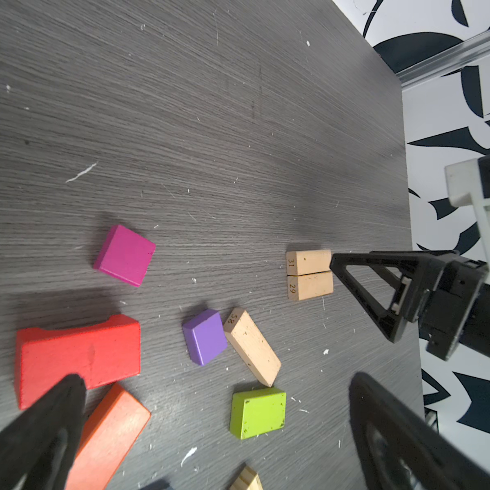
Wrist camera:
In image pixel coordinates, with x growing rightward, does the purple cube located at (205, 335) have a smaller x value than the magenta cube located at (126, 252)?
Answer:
no
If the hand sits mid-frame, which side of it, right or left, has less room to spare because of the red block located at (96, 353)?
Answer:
left
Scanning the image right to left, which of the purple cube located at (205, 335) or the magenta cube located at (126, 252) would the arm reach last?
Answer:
the magenta cube
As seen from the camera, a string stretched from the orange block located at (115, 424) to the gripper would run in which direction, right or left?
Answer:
right
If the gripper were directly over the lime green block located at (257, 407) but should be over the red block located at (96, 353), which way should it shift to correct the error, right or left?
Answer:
left
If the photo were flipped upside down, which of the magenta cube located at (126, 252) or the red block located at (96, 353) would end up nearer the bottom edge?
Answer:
the magenta cube
